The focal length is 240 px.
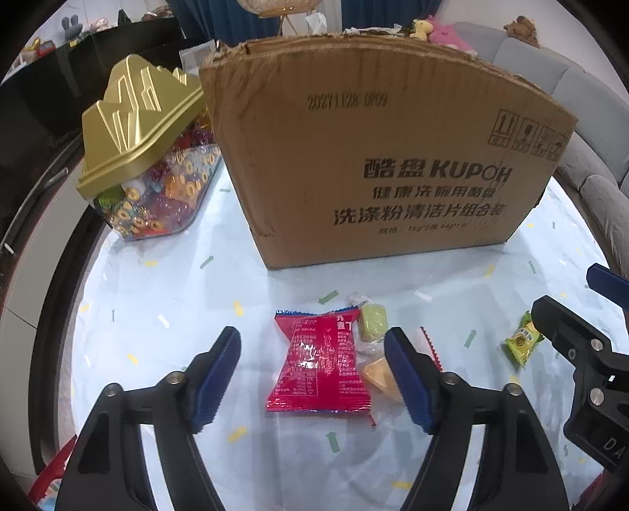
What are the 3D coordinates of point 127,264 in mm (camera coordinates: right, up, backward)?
(-202, 3, -209)

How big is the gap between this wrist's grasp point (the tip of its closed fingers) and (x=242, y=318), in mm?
65

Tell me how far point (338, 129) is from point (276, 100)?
30mm

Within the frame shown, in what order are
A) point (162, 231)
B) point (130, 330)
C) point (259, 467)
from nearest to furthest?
point (259, 467)
point (130, 330)
point (162, 231)

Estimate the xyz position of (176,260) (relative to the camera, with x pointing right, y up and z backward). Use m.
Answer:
(-0.130, 0.006, -0.207)

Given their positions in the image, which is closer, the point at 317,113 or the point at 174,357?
the point at 317,113

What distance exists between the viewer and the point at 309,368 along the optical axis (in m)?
0.123

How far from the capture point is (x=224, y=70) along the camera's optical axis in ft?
0.210

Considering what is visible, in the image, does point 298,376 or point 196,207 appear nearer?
point 298,376

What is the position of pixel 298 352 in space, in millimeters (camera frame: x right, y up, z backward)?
(-7, -47, -128)

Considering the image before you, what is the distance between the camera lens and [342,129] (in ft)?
0.304

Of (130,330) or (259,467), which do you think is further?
(130,330)

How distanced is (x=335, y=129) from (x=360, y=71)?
1.16 inches

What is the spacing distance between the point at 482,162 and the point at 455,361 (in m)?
0.131

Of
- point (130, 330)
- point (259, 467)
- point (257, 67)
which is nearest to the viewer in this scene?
point (257, 67)

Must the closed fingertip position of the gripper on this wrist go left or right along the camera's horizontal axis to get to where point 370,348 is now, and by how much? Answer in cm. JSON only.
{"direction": "right", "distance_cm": 3.9}

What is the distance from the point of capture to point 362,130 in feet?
0.305

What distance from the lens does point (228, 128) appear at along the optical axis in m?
0.086

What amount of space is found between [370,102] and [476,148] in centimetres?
6.8

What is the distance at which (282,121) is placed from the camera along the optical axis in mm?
87

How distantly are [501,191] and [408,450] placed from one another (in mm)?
184

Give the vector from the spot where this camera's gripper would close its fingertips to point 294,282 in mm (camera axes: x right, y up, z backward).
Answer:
(-13, 23, -53)

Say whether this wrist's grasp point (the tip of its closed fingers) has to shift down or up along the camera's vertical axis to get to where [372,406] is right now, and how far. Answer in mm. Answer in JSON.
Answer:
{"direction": "down", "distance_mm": 52}

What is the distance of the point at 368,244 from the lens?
170mm

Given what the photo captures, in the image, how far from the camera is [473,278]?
17.1cm

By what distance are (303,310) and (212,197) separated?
172mm

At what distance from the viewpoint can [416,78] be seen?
0.069 metres
